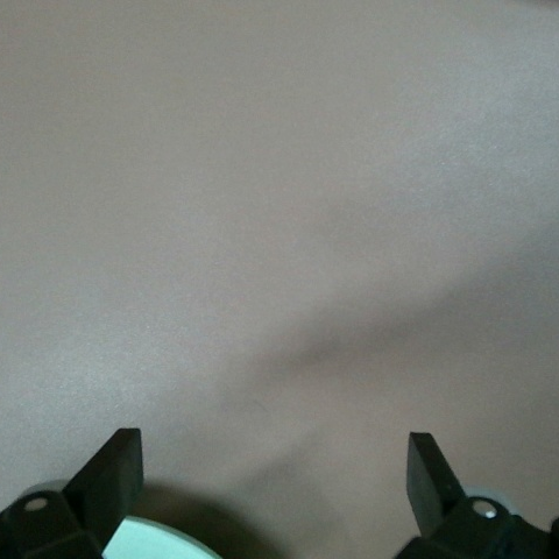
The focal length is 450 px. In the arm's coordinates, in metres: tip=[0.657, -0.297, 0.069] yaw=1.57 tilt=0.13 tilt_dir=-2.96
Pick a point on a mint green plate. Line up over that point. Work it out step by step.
Mint green plate: pixel (141, 538)
Spot straight below the gripper: (287, 408)
Error right in the image ≈ -0.078 m
Error up in the image ≈ -0.066 m
Image right, in the arm's axes = (cos(yaw), sin(yaw)) = (cos(1.57), sin(1.57)) = (0.001, 1.000)
Image up, in the arm's axes = (-sin(yaw), cos(yaw)) = (-1.000, 0.001)
Move = error right * image right + error up * image up = -0.078 * (0.001, 1.000) + (-0.066) * (-1.000, 0.001) = (0.066, -0.078) m
New position = tip + move = (0.657, -0.297) + (0.066, -0.078) = (0.723, -0.375) m
Length of the move = sqrt(0.066^2 + (-0.078)^2) = 0.102 m
Already lined up (within 0.02 m)? 0.102 >= 0.02, so no
